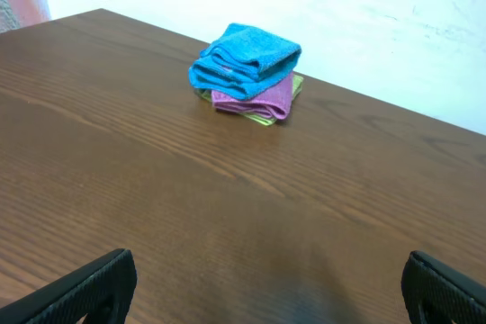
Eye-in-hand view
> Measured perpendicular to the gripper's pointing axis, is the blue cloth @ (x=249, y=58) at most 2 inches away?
yes
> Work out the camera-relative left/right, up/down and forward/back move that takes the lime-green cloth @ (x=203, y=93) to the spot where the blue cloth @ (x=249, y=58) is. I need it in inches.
2.8 to the right / 1.3 up / 1.8 back
